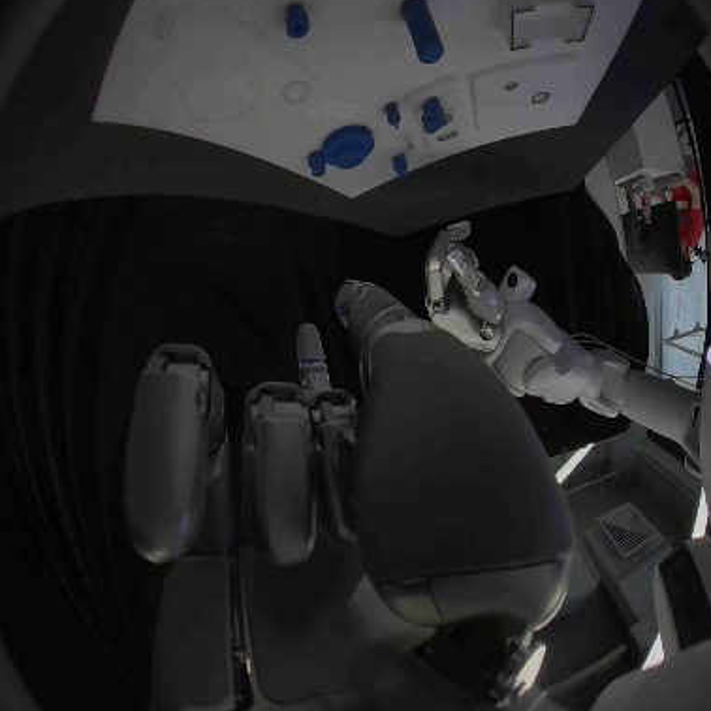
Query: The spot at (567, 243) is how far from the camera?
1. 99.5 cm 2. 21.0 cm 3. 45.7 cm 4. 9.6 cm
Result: 1
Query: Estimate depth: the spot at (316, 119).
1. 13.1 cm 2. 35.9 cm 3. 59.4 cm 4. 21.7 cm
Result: 4
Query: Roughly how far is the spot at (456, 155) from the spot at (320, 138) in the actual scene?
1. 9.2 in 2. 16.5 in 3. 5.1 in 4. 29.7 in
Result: 1
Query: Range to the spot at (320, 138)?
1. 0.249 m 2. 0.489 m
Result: 1
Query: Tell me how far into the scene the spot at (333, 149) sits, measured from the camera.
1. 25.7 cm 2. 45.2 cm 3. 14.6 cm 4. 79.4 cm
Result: 1
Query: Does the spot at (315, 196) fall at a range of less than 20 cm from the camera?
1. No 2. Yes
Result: 1
